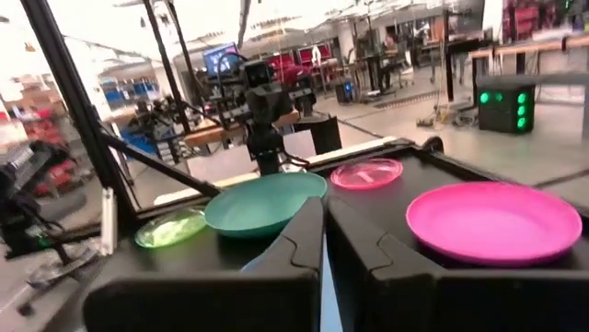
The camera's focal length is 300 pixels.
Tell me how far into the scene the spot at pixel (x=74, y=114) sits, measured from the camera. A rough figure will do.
2 ft
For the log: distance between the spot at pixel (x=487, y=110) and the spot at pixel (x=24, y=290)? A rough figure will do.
15 ft
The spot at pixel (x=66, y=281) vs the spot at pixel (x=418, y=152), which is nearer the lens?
the spot at pixel (x=418, y=152)
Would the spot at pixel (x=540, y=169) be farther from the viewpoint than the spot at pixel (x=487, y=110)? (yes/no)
no
